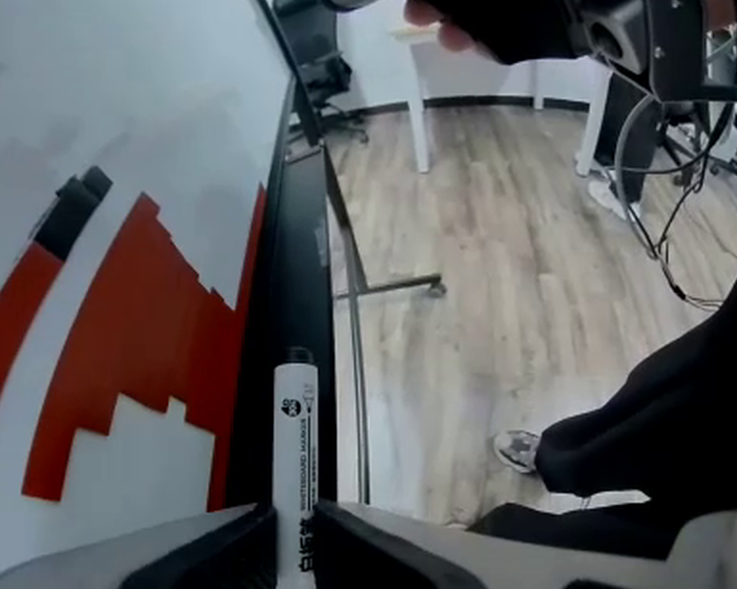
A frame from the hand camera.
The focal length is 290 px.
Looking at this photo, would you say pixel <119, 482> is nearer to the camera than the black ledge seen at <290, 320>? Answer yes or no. Yes.
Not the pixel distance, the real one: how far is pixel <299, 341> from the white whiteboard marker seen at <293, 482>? Roughly 7 cm.
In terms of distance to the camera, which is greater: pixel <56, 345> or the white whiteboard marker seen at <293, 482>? The white whiteboard marker seen at <293, 482>.
